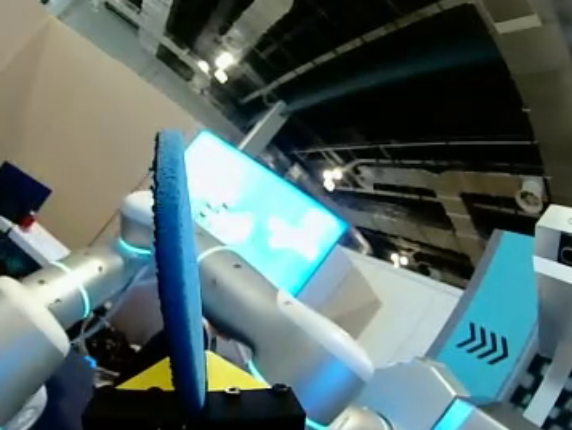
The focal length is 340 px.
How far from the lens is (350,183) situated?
29.615ft

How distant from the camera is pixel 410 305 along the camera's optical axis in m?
2.868

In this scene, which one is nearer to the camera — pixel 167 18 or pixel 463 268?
pixel 167 18

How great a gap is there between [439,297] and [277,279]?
1.773 metres

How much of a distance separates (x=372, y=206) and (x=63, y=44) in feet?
26.626

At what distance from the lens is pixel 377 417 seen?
0.430 meters

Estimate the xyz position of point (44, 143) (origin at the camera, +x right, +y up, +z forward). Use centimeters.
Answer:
(-160.8, 51.1, 183.7)

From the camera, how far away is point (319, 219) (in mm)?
1793

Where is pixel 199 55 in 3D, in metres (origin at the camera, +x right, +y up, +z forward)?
(-1.846, 3.762, 7.147)

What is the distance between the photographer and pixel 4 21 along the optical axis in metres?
1.459

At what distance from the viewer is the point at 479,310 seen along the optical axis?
1.943 meters

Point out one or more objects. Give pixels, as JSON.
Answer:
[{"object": "insole", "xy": [175, 233]}]

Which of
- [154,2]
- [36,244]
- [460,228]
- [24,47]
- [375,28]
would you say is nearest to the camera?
[36,244]

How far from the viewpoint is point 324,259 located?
1.760 meters

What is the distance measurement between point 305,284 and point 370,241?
800.4 centimetres

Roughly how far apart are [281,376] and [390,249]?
31.026 ft

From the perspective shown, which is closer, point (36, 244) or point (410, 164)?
point (36, 244)

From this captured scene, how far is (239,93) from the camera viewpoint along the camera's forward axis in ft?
26.529
